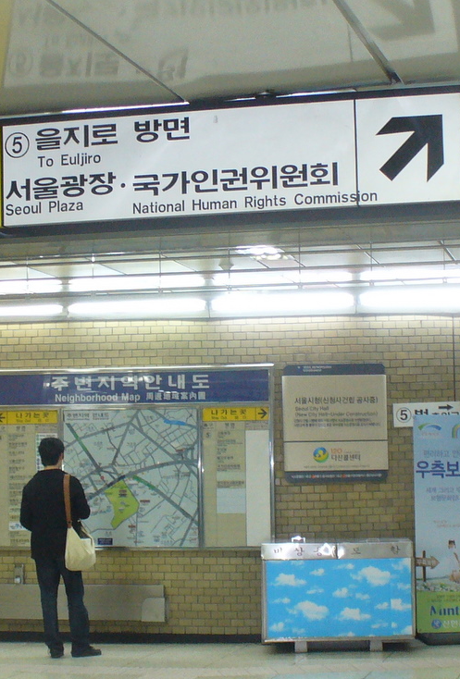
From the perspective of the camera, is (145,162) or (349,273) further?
(349,273)

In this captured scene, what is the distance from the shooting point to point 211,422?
8.56 m

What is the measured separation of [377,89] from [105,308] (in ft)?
16.8

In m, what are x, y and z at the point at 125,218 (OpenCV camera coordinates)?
(-0.42, -0.48, 3.49)

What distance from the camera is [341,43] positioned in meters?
3.15

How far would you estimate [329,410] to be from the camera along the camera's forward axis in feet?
27.7

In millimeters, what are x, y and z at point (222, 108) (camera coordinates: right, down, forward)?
(-30, -924, 3497)

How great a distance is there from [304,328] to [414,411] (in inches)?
52.4

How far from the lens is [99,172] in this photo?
3535mm

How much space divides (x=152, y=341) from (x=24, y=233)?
521 cm

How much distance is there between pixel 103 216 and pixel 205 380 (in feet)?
17.1

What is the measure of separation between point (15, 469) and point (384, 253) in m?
4.23

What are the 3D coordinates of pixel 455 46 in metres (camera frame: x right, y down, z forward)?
(0.81, -1.05, 3.14)

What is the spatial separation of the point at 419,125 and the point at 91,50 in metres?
1.26

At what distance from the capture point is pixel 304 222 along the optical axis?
132 inches

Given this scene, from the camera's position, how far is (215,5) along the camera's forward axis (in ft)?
9.52

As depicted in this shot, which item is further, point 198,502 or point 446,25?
point 198,502

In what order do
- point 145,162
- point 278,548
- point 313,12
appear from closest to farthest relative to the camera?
1. point 313,12
2. point 145,162
3. point 278,548

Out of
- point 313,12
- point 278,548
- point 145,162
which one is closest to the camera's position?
point 313,12

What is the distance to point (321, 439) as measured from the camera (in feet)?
27.6

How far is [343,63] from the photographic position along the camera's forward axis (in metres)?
3.29

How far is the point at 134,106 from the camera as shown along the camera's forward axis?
3.58 meters

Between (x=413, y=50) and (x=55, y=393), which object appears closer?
(x=413, y=50)
